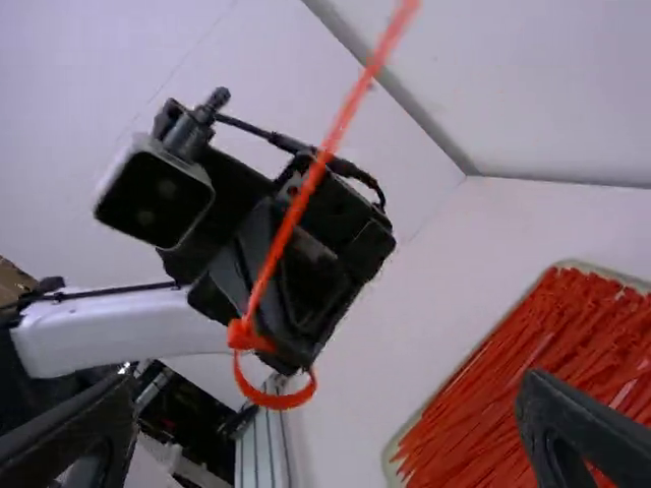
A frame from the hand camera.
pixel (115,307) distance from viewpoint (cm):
30
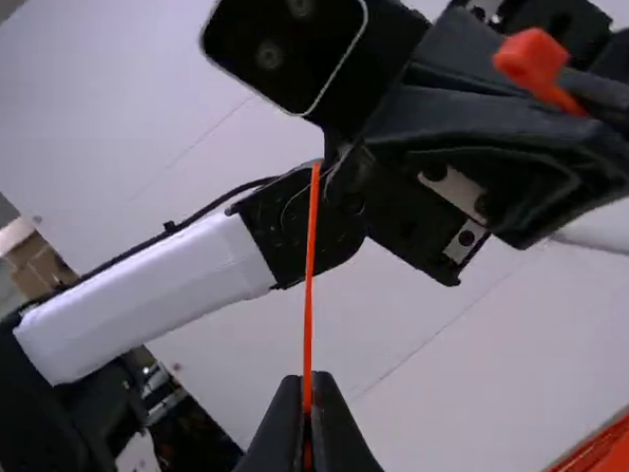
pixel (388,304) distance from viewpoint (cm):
84
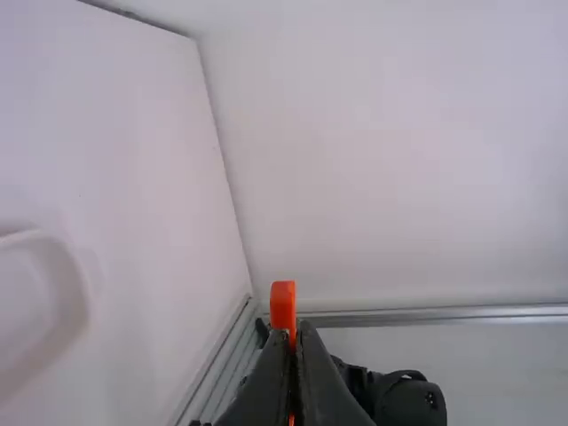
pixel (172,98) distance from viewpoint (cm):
72
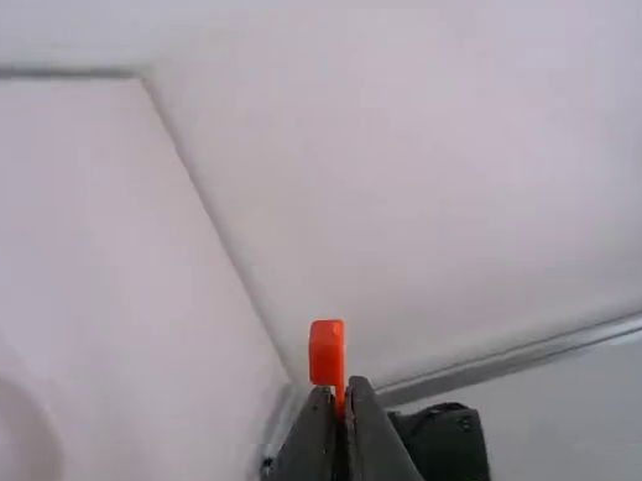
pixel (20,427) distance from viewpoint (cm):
46
